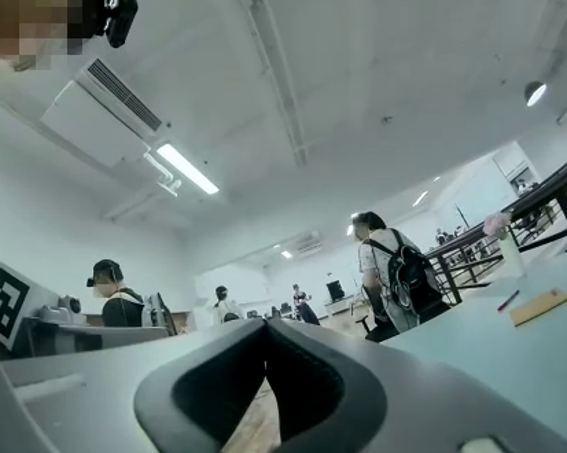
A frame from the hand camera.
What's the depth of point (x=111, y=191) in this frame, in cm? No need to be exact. 254
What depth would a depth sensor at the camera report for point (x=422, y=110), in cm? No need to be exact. 346
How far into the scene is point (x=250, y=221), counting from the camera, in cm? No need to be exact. 396
